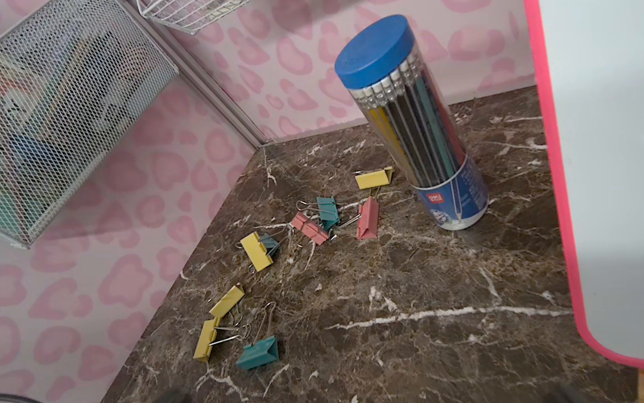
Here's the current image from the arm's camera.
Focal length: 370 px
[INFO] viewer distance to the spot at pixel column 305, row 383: 39.7 centimetres
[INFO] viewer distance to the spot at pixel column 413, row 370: 32.9 centimetres
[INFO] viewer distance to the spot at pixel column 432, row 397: 30.4 centimetres
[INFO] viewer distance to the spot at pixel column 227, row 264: 63.9 centimetres
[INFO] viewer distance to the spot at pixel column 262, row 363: 44.7 centimetres
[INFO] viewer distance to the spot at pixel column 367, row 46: 28.8 centimetres
